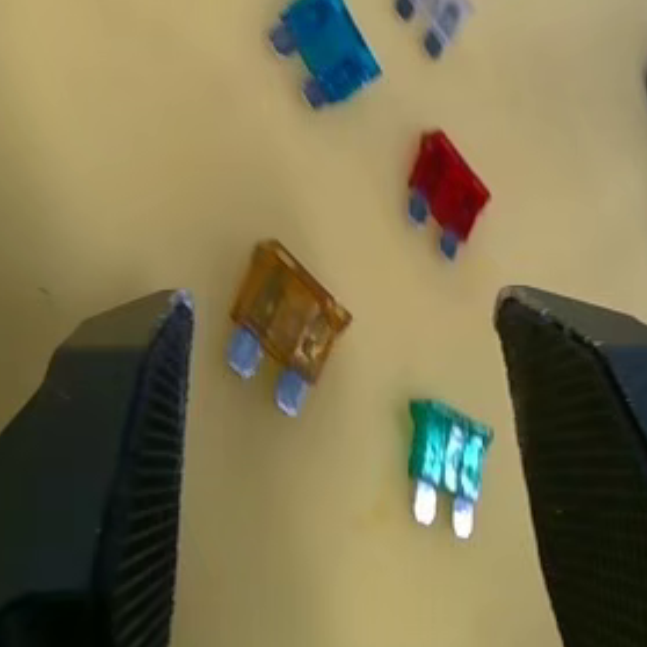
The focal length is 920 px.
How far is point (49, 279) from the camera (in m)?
0.110
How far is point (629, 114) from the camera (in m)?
0.255
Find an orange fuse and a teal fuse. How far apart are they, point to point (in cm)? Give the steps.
Orange fuse: at (288, 323), depth ≈ 13.2 cm
Teal fuse: at (451, 448), depth ≈ 14.8 cm
Offset across the image ≈ 3.5 cm
Depth offset = 14.8 - 13.2 = 1.6 cm
Total distance = sqrt(offset across the image^2 + depth offset^2) = sqrt(3.5^2 + 1.6^2) = 3.8 cm
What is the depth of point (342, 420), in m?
0.138
